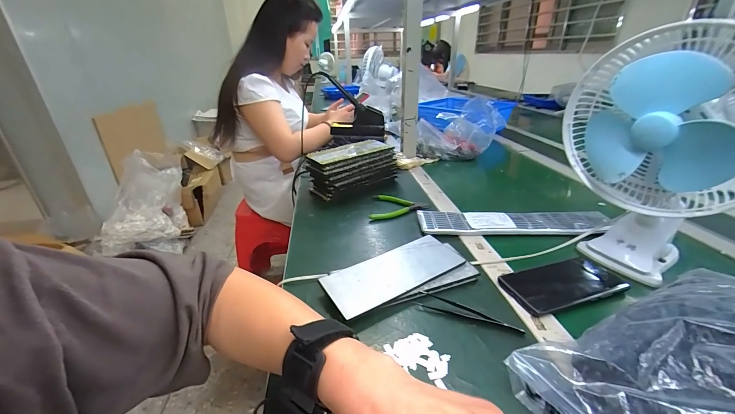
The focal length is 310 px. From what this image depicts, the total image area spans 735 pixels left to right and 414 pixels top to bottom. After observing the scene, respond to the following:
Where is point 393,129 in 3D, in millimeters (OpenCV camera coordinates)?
(99, -291, 1164)

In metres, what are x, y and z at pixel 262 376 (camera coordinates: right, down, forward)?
(-0.379, 0.608, 1.112)

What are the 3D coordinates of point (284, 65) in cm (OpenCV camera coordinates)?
(-29.9, -51.0, 111.0)

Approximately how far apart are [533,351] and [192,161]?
2.317m

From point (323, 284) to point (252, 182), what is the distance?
2.657ft

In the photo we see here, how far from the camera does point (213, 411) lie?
3.235 feet

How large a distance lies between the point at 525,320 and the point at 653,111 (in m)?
0.289

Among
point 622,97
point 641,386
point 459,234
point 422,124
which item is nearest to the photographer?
point 641,386

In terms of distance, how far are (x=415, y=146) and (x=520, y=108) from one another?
108.8 centimetres

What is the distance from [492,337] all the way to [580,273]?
0.192 metres

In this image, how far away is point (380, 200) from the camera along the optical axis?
68.2 cm

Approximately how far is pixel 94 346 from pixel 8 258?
7.4 centimetres

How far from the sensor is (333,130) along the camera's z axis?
837 mm

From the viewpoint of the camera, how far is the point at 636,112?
0.379m

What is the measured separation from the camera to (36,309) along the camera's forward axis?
18.0 cm

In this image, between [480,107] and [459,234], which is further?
[480,107]

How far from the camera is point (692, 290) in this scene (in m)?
0.332

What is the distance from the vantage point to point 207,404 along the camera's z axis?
1.004m

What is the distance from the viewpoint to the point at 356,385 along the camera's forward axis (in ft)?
0.685

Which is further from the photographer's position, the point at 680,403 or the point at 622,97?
the point at 622,97

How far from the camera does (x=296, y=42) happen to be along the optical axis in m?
1.012

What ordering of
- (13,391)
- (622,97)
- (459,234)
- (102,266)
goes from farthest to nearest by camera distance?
1. (459,234)
2. (622,97)
3. (102,266)
4. (13,391)

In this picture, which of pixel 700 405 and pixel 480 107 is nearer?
pixel 700 405
